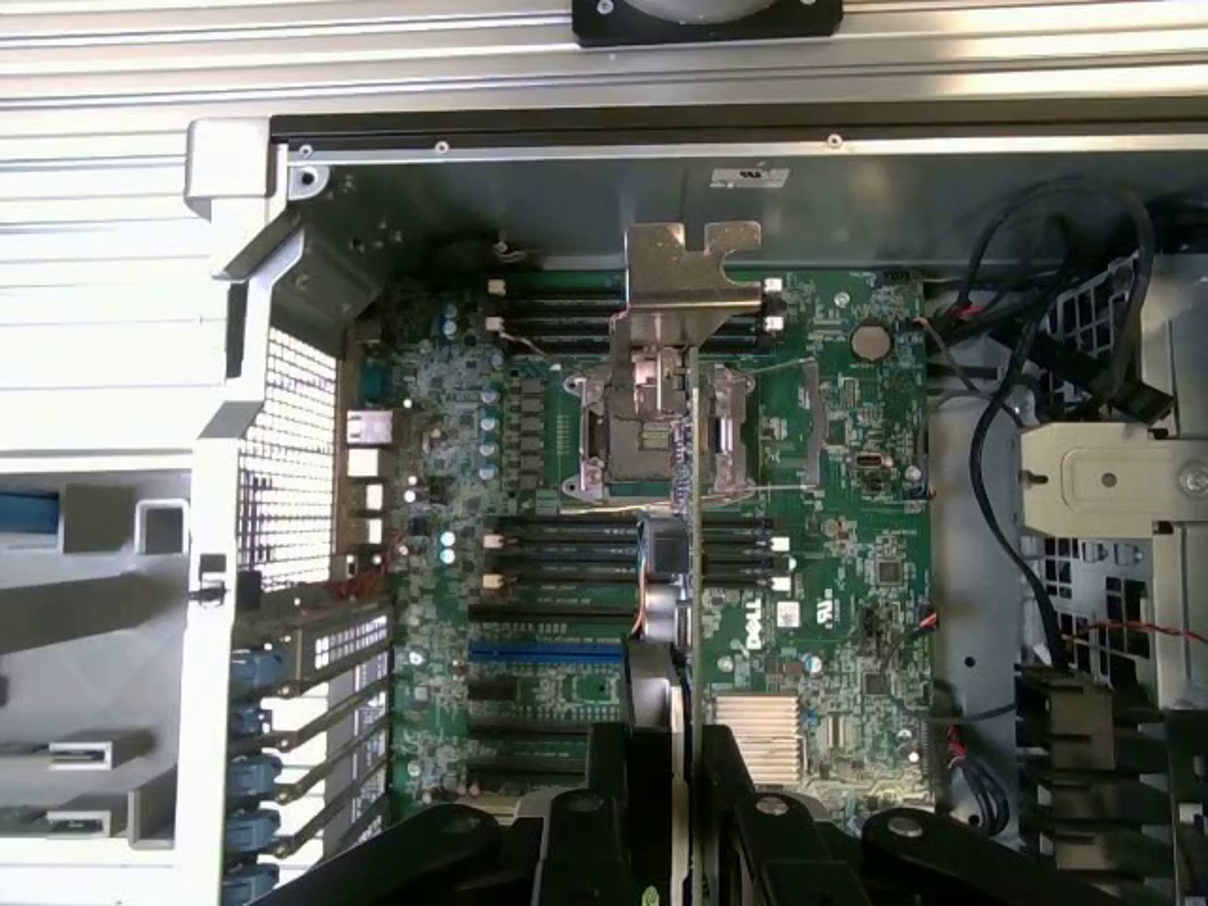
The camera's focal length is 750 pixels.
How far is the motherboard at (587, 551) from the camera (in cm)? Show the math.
Physical span ≈ 28.7 cm
Opposite edges: (385, 555), (928, 545)
Apparent span = √((928 - 385)² + (555 - 545)²) = 543 px
Distance from the camera = focal length · physical span / apparent span = 750 · 28.7 / 543 = 39.6 cm
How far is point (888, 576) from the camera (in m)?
0.38
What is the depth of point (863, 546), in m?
0.39
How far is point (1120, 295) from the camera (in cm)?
32.6
